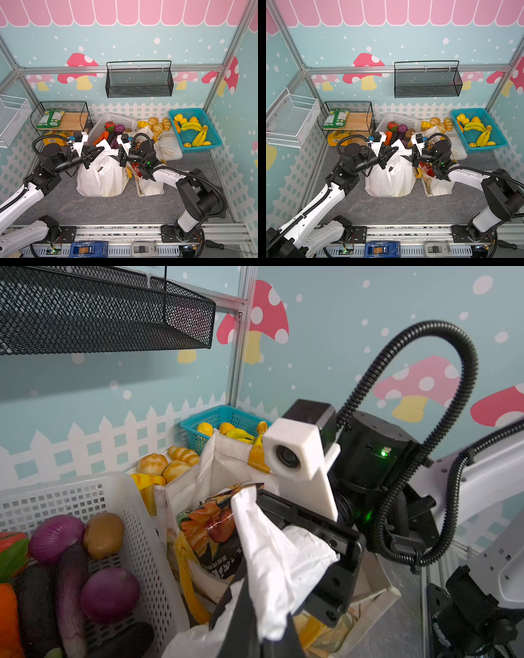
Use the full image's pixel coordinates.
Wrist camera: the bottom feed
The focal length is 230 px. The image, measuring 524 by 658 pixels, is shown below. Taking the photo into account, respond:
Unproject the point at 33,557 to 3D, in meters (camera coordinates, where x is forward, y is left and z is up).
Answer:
(0.364, 0.357, -0.138)

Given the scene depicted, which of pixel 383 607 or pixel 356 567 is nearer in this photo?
pixel 356 567

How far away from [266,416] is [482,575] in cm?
67.6

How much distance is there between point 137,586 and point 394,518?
14.37 inches

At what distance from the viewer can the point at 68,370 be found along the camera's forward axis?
1.435 ft

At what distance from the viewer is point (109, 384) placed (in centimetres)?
50.8

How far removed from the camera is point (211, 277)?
0.62m

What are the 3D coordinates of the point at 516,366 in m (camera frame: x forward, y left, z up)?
(0.481, -0.536, 0.188)

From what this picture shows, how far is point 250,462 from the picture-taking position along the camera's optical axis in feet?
1.26

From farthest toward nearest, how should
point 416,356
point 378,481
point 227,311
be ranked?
point 227,311 → point 416,356 → point 378,481

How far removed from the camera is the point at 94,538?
1.301 ft

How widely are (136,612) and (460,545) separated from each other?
79.7cm

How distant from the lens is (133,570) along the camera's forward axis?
0.40 metres

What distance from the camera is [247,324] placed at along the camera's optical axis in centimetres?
76.6

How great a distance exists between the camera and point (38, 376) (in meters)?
0.40

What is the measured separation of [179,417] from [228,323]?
0.33 m

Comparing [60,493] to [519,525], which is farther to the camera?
[60,493]

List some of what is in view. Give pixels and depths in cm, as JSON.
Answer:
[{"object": "dark-and-yellow snack packet", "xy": [213, 527], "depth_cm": 31.7}]
